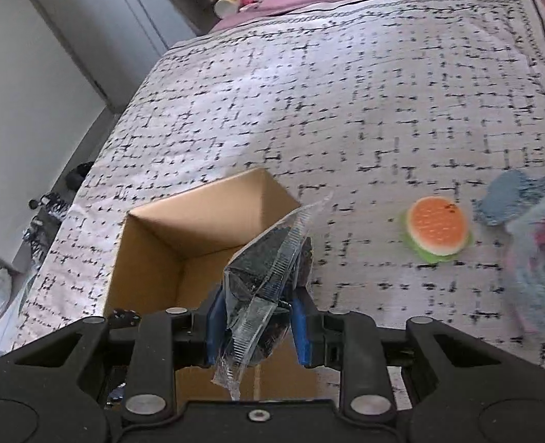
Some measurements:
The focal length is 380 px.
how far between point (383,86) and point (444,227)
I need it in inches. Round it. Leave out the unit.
9
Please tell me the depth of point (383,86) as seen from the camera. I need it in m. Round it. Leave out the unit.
0.44
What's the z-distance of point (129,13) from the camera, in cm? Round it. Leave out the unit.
127
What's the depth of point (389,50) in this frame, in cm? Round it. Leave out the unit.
49
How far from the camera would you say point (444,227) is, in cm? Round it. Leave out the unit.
28
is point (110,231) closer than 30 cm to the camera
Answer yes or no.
no
